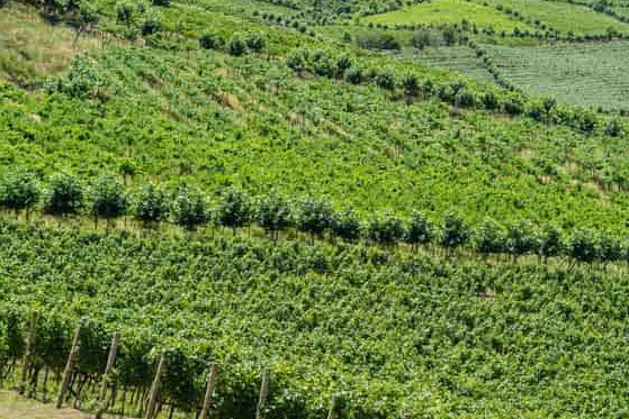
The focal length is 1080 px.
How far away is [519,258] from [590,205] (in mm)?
13609

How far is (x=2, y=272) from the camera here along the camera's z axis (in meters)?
46.9

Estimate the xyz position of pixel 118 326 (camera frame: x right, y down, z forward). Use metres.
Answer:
(-6.02, 3.58, 33.91)

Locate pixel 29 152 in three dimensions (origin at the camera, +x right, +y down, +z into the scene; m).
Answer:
(-18.00, -3.68, 68.86)

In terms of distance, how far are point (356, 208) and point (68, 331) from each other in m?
34.9

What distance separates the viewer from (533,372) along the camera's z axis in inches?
1909

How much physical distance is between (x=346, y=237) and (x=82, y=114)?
25.0 meters

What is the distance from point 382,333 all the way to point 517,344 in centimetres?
694

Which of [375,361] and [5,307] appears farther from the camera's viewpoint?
[375,361]

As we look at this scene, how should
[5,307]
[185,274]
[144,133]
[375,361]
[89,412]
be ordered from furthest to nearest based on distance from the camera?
[144,133], [185,274], [375,361], [5,307], [89,412]

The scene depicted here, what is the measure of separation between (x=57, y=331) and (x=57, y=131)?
40.6 m

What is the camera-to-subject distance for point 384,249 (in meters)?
63.3

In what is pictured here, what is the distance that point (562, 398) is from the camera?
45568 millimetres

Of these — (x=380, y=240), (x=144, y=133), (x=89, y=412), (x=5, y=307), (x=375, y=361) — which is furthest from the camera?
(x=144, y=133)

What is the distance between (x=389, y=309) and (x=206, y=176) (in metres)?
21.3

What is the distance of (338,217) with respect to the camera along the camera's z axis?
6290cm

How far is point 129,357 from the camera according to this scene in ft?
104

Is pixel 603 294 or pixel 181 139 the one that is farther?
pixel 181 139

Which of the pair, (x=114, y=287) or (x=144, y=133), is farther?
(x=144, y=133)

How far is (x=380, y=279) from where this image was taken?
58090mm

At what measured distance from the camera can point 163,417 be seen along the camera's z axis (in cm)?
3546

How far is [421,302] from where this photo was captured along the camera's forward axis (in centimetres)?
5559

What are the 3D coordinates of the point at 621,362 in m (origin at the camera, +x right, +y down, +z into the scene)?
(14.89, 7.40, 52.34)
